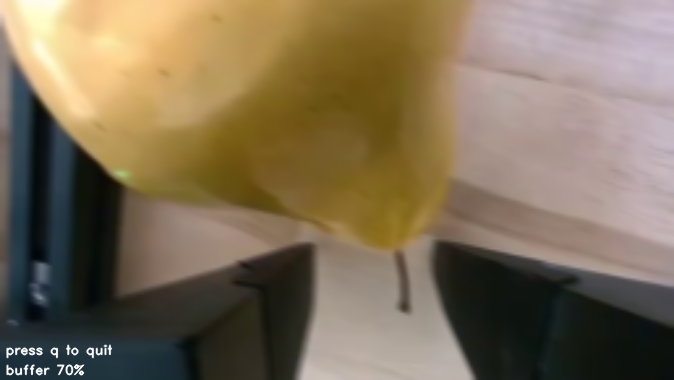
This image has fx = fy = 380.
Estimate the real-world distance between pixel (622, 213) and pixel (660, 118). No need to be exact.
3 cm.
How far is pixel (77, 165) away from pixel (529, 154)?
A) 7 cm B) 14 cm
B)
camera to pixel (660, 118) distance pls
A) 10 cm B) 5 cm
A)
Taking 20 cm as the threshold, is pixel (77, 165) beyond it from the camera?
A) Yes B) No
B)
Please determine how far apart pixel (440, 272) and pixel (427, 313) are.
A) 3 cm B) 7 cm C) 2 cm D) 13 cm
C)
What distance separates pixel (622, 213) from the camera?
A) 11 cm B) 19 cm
A)
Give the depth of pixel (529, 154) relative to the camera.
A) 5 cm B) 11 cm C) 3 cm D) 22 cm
B)
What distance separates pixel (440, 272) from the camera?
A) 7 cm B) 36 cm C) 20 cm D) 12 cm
D)
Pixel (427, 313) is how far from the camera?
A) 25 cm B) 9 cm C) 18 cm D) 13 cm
D)
